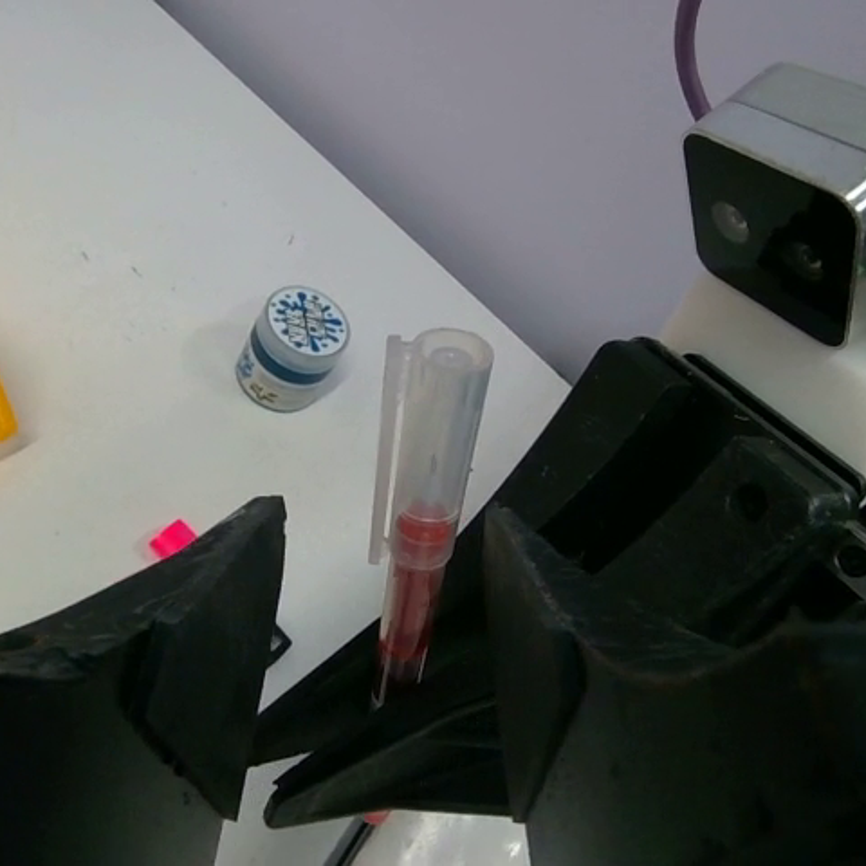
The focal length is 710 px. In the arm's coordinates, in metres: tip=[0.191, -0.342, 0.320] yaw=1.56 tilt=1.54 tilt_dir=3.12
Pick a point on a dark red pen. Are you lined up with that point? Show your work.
Dark red pen: at (417, 542)
Spot straight below the gripper: (131, 786)
Error right in the picture ≈ -0.005 m, after correcting for the viewing angle (in raw pixels, the point is right of the landing spot)
Error up in the picture ≈ -0.020 m, after correcting for the viewing angle (in raw pixels, the point is above the landing spot)
Picture right, in the arm's axes = (cos(yaw), sin(yaw)) = (cos(1.56), sin(1.56)) = (0.011, 1.000)
Picture up, in the arm's axes = (-sin(yaw), cos(yaw)) = (-1.000, 0.011)
Move = error right × picture right + error up × picture up = -0.005 × (0.011, 1.000) + (-0.020) × (-1.000, 0.011) = (0.020, -0.005) m
New position = tip + move = (0.191, -0.342) + (0.020, -0.005) = (0.211, -0.347) m
Distance to move = √(0.020² + (-0.005)²) = 0.021 m
Lined up (within 0.02 m)? 0.021 ≥ 0.02, so no
